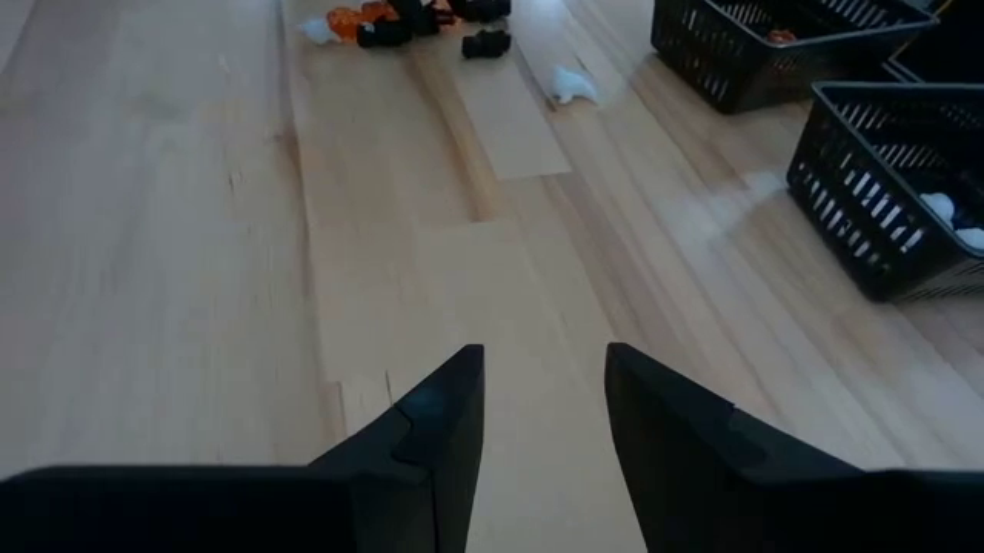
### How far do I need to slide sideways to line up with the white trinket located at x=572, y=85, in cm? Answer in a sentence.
With respect to the gripper tips, the lateral displacement of the white trinket located at x=572, y=85 is 3.5 cm right.

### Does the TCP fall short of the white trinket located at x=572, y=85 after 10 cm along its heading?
yes

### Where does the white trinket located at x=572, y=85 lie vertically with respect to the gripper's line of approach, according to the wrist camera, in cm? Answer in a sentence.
In the gripper's frame, the white trinket located at x=572, y=85 sits relative to its pointing line, up or down, at 5.9 cm up.

